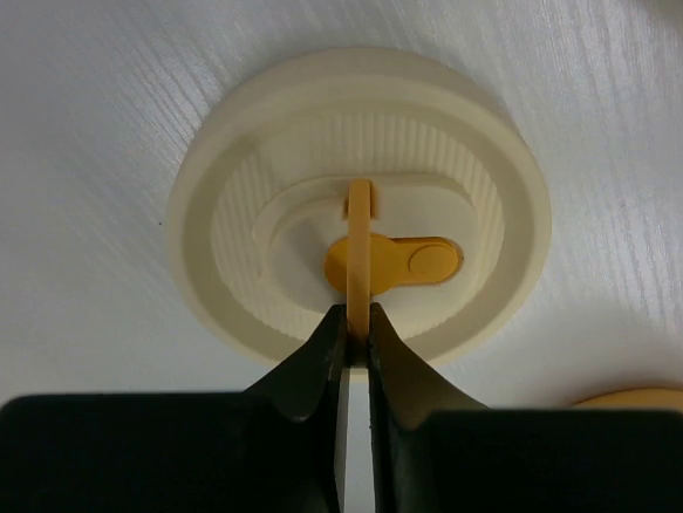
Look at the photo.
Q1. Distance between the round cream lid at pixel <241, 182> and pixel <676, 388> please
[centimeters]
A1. Around 22.3 cm.

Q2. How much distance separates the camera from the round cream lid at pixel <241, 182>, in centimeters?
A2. Roughly 13.0 cm from the viewpoint.

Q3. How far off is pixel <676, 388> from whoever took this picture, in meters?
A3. 0.214 m or so.

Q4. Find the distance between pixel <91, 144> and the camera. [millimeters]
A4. The camera is 130 mm from pixel <91, 144>.

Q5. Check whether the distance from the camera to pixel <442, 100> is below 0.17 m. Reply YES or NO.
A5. YES.

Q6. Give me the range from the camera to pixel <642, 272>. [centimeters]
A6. Around 16.5 cm.

